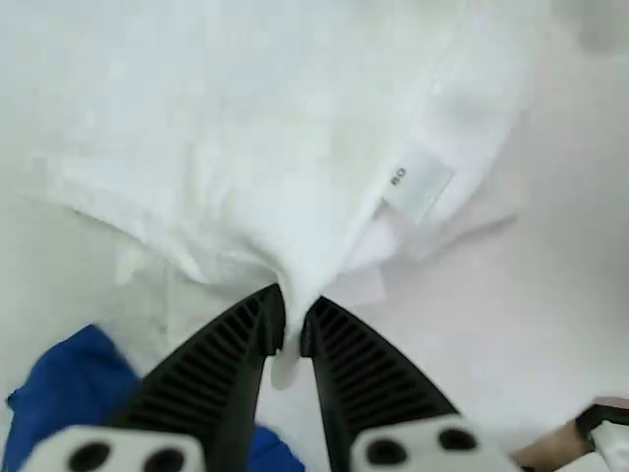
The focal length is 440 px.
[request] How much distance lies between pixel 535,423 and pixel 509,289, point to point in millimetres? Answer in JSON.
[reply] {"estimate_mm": 76}
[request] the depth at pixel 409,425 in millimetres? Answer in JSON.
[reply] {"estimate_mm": 78}
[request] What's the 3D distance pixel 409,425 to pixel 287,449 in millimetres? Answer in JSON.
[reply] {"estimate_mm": 189}
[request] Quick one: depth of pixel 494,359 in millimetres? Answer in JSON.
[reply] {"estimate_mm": 219}
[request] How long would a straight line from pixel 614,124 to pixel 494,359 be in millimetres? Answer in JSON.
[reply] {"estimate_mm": 117}
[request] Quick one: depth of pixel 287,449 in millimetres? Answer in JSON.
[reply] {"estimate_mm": 244}
